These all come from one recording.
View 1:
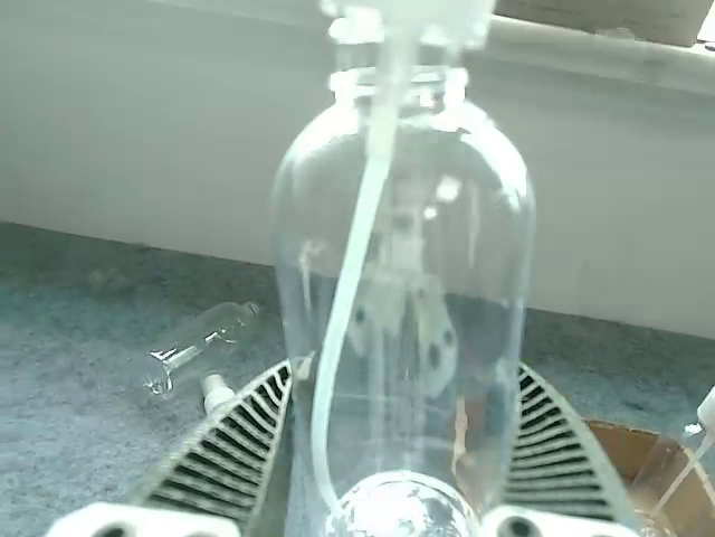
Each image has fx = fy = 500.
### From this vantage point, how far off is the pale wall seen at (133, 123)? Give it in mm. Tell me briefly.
Roughly 496 mm from the viewpoint.

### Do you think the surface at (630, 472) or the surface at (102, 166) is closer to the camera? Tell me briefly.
The closer one is the surface at (630, 472).

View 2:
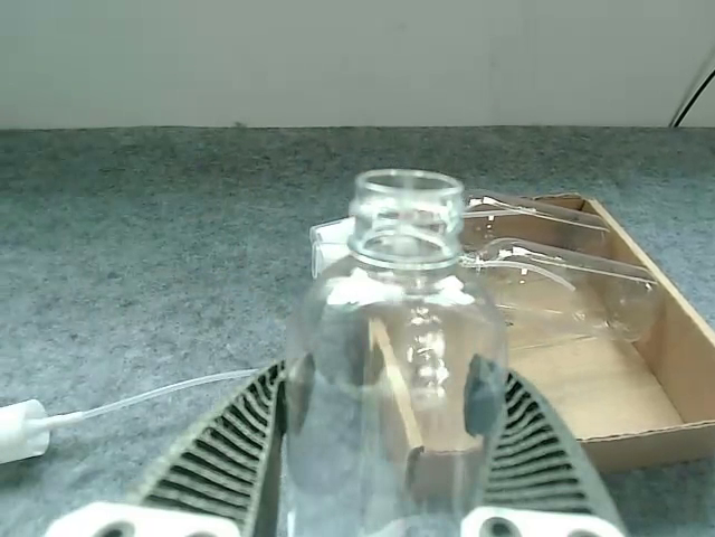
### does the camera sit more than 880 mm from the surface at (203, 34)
no

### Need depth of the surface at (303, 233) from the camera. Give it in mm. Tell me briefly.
It's about 351 mm away.

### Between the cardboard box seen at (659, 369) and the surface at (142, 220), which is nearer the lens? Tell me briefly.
That's the cardboard box seen at (659, 369).

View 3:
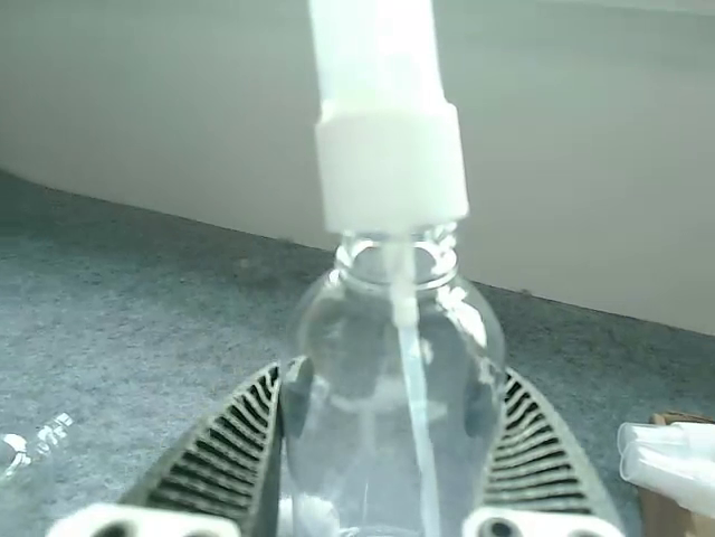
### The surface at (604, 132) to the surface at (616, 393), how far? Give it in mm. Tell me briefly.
I get 201 mm.

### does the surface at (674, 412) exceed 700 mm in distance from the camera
no

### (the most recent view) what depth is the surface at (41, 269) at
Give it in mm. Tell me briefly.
Somewhere near 450 mm.

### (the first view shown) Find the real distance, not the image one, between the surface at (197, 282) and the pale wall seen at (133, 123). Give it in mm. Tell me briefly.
About 167 mm, straight-line.

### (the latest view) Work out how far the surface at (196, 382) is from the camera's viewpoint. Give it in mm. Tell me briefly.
Around 331 mm.

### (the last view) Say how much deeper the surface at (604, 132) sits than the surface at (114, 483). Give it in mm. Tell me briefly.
My estimate is 144 mm.

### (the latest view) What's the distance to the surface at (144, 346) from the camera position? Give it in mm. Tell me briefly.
Maybe 361 mm.

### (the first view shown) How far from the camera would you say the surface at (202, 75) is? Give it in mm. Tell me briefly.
467 mm from the camera.

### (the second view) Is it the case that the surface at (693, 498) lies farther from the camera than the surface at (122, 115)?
no

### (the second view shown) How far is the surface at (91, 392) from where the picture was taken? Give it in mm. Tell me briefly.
That's 245 mm.

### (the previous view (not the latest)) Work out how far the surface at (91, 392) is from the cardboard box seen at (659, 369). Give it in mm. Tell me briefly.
About 284 mm, straight-line.

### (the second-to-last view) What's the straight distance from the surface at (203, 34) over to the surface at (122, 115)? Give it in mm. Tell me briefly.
Best guess: 106 mm.

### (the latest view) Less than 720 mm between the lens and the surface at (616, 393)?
yes

